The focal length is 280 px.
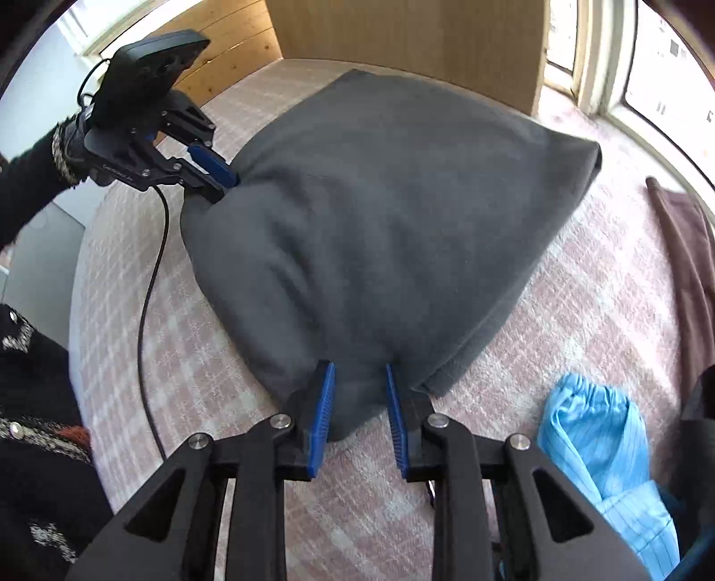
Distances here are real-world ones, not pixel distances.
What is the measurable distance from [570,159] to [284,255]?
0.648ft

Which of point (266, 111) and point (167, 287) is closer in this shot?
point (167, 287)

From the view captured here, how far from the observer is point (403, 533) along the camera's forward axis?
10.0 cm

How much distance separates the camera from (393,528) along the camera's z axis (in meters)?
0.103

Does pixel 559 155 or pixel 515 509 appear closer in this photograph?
pixel 515 509

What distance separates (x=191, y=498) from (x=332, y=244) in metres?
0.127

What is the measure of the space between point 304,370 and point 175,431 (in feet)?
0.395

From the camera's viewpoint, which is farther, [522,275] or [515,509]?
[522,275]

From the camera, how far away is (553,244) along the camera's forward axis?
12.6 cm

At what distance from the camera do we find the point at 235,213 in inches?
6.54

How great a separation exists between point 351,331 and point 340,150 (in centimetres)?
12.3

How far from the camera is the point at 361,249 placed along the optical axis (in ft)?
0.449

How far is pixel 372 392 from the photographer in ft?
0.403

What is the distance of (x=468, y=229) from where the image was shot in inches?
5.07

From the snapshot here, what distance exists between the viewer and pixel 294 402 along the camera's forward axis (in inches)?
3.34

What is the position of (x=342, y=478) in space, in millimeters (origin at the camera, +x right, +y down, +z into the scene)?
(-8, 91, 118)

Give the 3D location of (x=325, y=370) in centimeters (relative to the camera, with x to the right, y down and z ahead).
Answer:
(-1.3, 2.8, 10.5)
